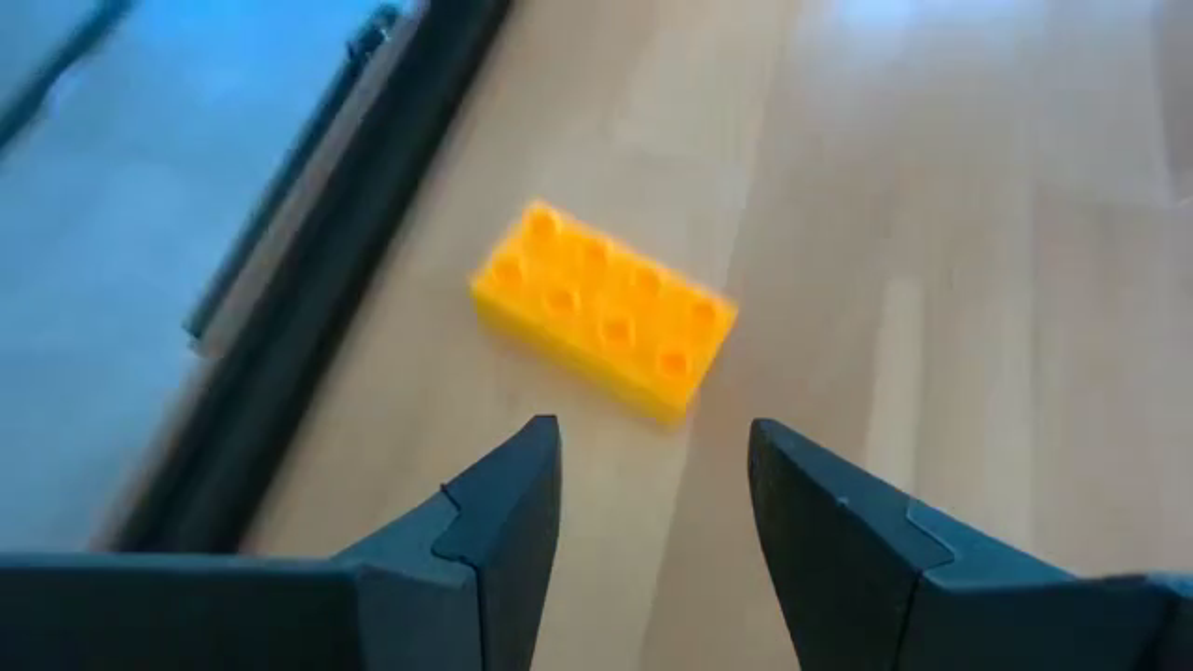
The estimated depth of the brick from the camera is 16cm.
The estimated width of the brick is 4cm.
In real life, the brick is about 7cm long.
